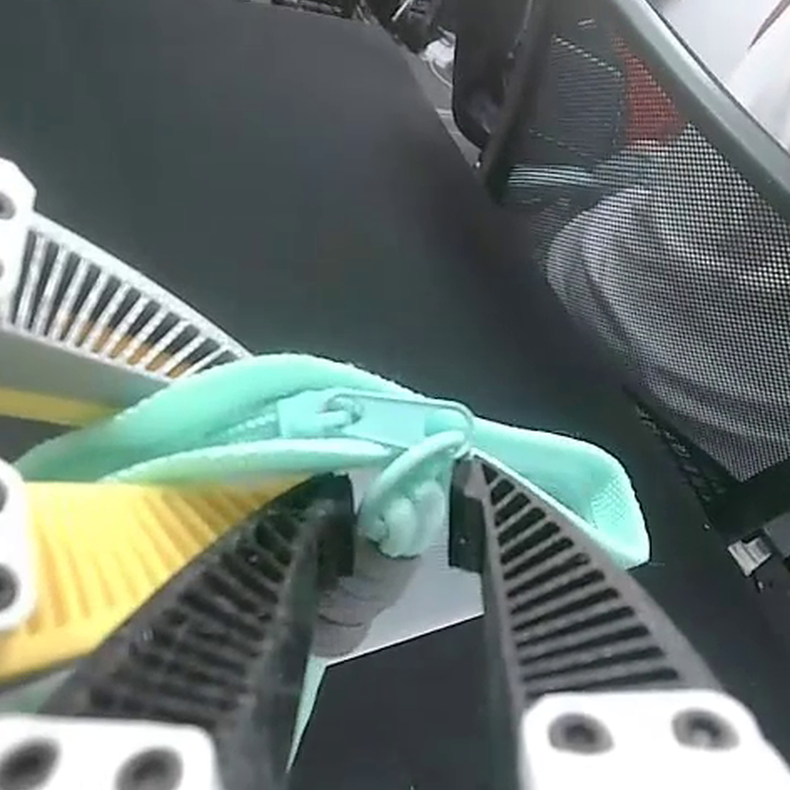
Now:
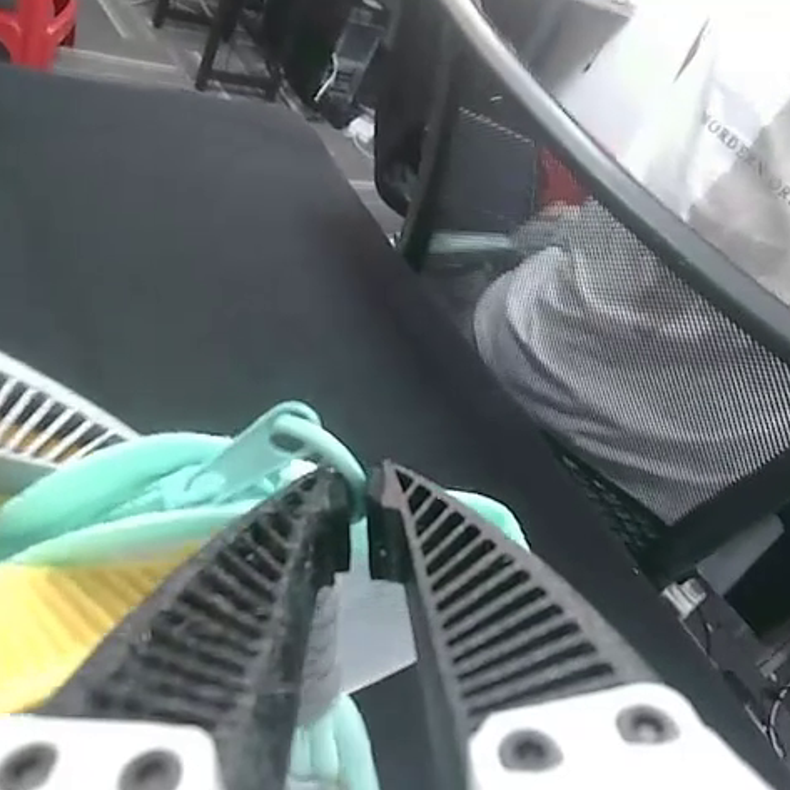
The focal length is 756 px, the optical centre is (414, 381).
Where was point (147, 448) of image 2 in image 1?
[261, 369]
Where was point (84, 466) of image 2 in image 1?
[195, 384]
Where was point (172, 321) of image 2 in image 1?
[248, 242]
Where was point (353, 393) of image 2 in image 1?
[426, 327]
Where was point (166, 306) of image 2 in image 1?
[242, 226]
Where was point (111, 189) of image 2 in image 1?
[190, 102]
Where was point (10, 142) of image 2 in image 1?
[92, 49]
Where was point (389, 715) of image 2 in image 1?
[450, 652]
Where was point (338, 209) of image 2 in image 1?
[418, 134]
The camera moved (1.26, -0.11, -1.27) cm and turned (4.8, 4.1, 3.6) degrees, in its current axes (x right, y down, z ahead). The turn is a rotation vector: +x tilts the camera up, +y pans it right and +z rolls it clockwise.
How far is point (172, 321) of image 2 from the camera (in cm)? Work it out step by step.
In image 1: (248, 242)
Lens distortion: small
Without the rotation = (248, 242) rotated by (-4.8, -4.1, -3.6) degrees = (186, 317)
Parallax in x = 186 − 172 = 14 px
Pixels from centre = 186 − 414 = -228 px
Depth = (focal length × move right − pixels from centre × move ahead) ÷ parallax = (756 × 1.26 − (-228) × (-1.27)) ÷ 14 = (952.56 − 289.56) ÷ 14 = 663 ÷ 14 = 47.4 cm
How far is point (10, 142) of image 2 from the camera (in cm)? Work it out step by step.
In image 1: (92, 49)
Lens distortion: small
Without the rotation = (92, 49) rotated by (-4.8, -4.1, -3.6) degrees = (19, 134)
Parallax in x = 19 − 10 = 9 px, too small to triangulate
Depth by eye ≈ 51.3 cm
